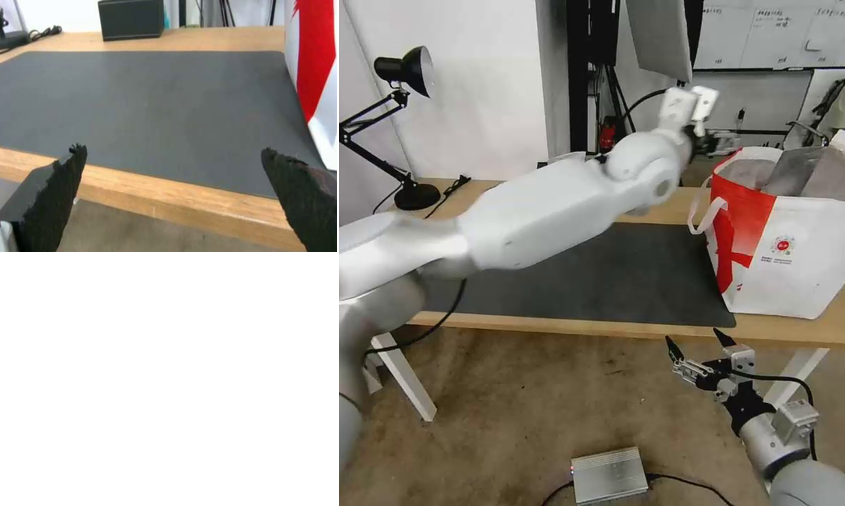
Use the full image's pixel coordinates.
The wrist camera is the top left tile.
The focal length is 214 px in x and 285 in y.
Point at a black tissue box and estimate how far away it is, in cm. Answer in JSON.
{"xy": [131, 16], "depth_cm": 69.3}
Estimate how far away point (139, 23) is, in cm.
69.9
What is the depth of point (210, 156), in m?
0.290
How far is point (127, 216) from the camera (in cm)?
127.3
